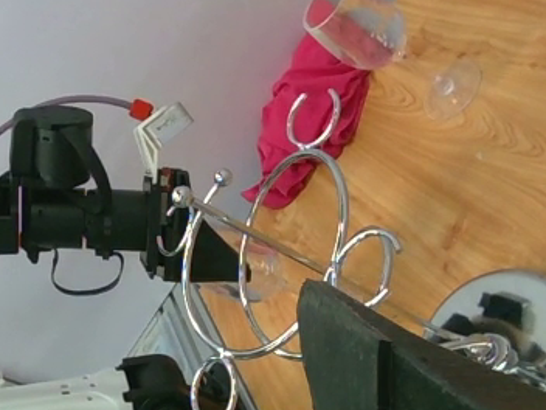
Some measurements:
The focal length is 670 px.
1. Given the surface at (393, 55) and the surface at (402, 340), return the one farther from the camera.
The surface at (393, 55).
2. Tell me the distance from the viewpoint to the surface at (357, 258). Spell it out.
Seventy-six centimetres.
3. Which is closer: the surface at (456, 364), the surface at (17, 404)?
The surface at (456, 364).
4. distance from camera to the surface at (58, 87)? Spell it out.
Eighty-four centimetres.
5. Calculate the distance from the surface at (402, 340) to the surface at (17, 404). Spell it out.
Sixty-two centimetres.
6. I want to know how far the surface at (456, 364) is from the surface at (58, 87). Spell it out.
Eighty-two centimetres.
